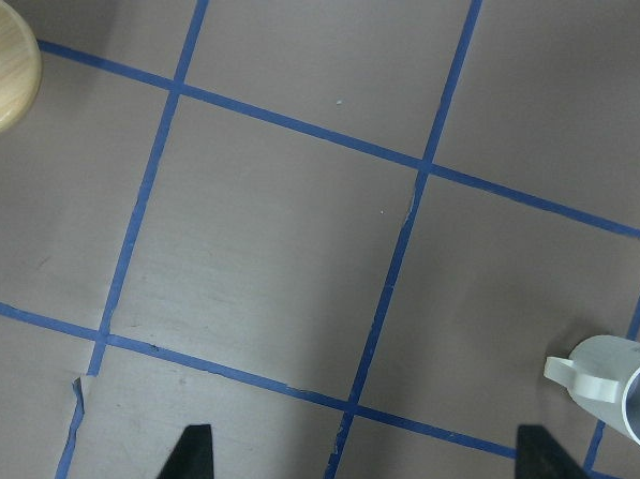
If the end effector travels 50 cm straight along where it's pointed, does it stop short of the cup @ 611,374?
no
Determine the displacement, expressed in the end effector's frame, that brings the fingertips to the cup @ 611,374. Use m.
You'd move 0.222 m right, 0.064 m down and 0.242 m forward.
